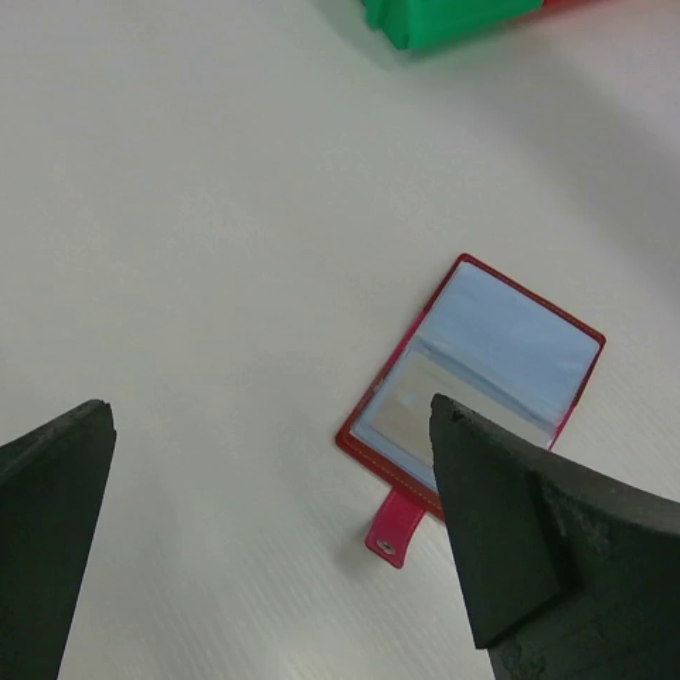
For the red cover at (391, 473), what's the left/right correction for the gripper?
Right by 6.7 centimetres

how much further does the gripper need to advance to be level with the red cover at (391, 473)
Roughly 5.8 centimetres

